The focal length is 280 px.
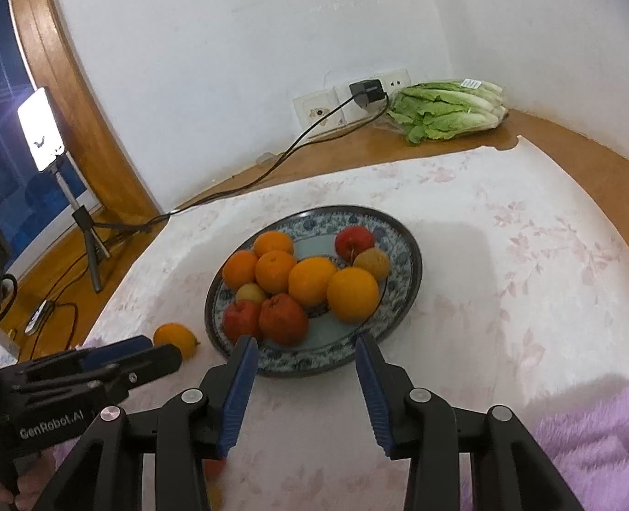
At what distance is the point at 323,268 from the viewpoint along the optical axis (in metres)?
0.194

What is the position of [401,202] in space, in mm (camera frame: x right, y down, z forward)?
(88, -54, 276)

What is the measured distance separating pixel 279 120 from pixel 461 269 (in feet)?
1.485

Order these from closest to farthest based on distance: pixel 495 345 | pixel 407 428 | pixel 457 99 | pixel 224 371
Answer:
1. pixel 407 428
2. pixel 224 371
3. pixel 495 345
4. pixel 457 99

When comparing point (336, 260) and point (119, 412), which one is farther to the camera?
point (336, 260)

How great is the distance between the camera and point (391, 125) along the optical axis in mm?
417

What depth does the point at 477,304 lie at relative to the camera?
16.7 centimetres

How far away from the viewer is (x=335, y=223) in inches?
10.64

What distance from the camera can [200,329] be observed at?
9.09 inches

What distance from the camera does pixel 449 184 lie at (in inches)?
10.87

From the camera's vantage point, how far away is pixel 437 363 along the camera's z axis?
0.149 m

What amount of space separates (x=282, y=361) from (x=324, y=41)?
561mm

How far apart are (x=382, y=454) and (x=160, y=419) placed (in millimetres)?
115

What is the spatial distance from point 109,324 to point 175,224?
0.690 feet

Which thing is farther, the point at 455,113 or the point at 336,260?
the point at 455,113

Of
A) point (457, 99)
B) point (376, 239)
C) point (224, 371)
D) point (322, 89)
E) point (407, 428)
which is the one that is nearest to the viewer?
point (407, 428)

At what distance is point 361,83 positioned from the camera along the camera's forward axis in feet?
1.493

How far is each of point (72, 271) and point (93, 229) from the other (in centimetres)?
18.2

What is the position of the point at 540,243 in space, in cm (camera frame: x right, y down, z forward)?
(18.8, -1.3, 18.1)

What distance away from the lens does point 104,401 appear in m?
0.082

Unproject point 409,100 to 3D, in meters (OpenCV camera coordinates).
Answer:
(0.158, -0.261, 0.405)

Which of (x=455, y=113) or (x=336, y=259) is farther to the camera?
(x=455, y=113)

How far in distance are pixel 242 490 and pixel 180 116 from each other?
0.548 metres
